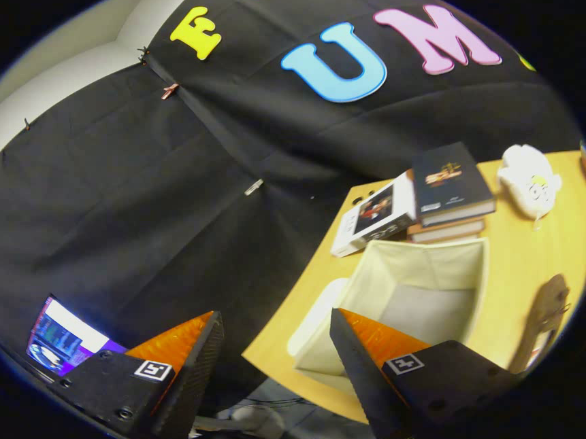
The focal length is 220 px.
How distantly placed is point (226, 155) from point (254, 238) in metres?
0.490

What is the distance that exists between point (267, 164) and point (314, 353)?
3.108 feet

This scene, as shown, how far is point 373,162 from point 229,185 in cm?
64.9

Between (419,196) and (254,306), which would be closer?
(419,196)

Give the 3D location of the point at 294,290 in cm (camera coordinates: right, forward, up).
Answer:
(0.7, 66.6, -25.5)

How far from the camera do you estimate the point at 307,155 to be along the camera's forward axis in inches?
36.73

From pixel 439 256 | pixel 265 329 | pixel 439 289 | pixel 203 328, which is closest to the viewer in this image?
pixel 203 328

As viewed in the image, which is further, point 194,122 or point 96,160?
point 194,122

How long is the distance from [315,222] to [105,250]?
3.303 ft

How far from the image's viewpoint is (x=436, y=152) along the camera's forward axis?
51.2cm

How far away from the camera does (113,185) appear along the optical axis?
2.190 feet

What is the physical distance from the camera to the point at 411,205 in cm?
43.0

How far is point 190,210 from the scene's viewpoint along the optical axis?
0.875m

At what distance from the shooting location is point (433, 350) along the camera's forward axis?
6.6 cm

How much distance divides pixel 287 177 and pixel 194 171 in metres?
0.434

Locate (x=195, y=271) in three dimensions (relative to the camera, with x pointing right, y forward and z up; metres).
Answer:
(-0.403, 0.844, -0.249)

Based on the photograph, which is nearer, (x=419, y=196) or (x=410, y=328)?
(x=410, y=328)

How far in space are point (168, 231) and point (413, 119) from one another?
3.399 ft

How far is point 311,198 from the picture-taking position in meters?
1.096

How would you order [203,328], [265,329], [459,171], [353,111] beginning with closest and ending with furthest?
[203,328], [459,171], [265,329], [353,111]

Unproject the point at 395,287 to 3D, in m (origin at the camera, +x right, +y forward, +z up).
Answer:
(0.222, 0.425, -0.166)

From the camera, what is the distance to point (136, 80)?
709 mm

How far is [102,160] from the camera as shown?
0.637 meters
